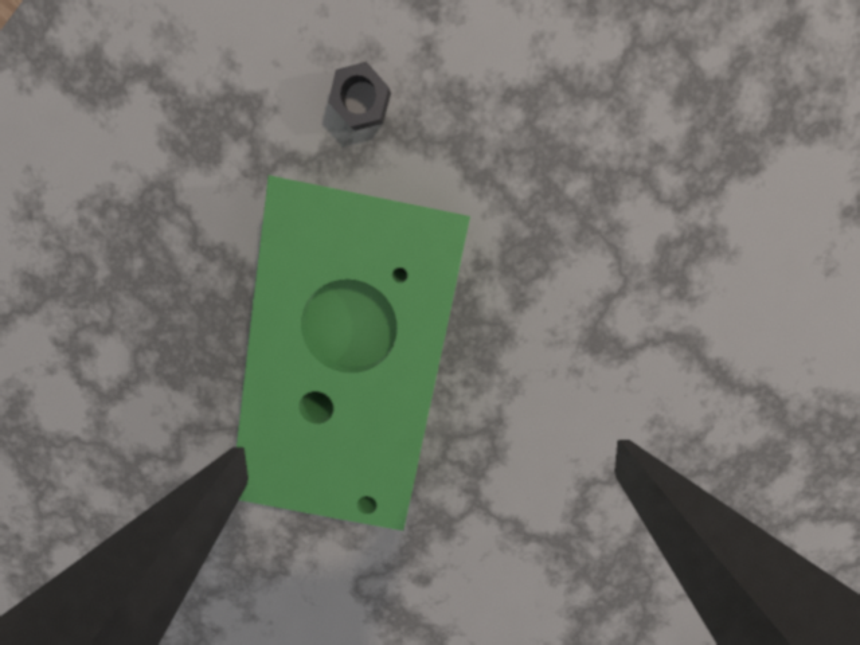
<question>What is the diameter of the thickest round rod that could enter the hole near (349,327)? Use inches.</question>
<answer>2</answer>
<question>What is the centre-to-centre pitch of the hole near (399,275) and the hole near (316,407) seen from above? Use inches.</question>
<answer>3</answer>
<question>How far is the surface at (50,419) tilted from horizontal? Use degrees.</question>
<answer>0</answer>
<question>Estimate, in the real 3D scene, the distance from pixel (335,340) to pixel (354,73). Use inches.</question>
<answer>5</answer>
